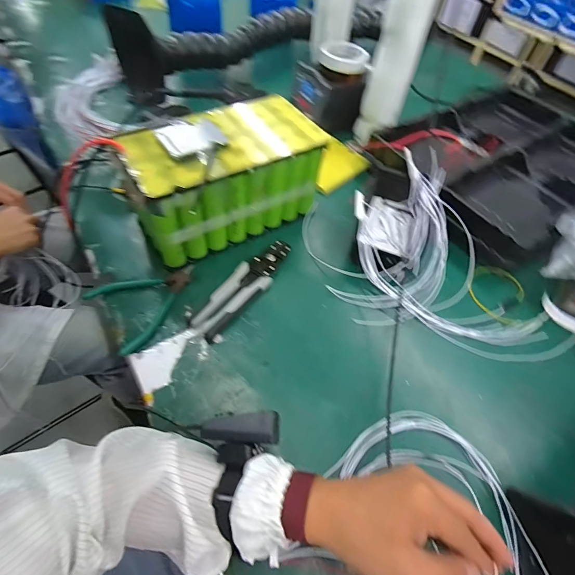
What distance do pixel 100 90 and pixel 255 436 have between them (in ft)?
2.845

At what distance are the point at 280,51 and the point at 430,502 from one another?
1.204 metres

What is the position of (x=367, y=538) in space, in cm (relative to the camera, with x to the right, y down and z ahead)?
(5.9, 18.4, 25.1)

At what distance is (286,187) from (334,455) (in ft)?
1.209

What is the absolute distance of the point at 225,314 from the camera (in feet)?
1.514

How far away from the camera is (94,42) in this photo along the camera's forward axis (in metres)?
1.228

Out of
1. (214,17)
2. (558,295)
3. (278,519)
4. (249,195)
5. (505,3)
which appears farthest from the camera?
(505,3)

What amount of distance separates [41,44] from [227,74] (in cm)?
70.7

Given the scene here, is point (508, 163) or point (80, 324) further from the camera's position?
point (508, 163)

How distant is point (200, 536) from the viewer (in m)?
0.280

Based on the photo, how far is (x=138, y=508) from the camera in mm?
286

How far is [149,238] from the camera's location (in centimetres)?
52.6

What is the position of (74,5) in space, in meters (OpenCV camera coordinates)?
(-0.718, -0.949, 1.151)

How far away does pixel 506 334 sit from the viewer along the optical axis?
47.8 centimetres

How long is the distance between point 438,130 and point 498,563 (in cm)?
70.9

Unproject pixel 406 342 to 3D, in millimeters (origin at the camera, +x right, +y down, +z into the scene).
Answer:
(166, 77, 475)

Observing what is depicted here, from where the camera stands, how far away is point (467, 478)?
1.237 feet

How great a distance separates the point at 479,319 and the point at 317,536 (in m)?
0.377

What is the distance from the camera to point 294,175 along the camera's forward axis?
51.3 centimetres

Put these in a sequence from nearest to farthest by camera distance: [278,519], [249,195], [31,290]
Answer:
1. [278,519]
2. [249,195]
3. [31,290]

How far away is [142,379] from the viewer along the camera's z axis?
0.411 meters

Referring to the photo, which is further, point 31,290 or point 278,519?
point 31,290

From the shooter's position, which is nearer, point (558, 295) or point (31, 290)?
point (558, 295)
